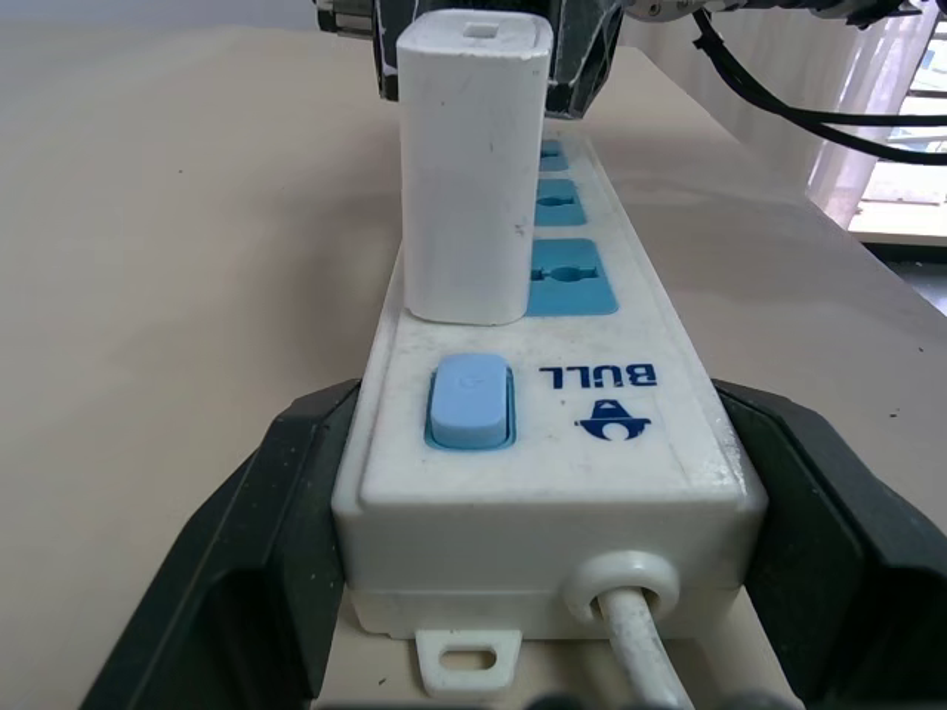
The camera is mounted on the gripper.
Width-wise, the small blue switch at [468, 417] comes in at 1.1 cm.
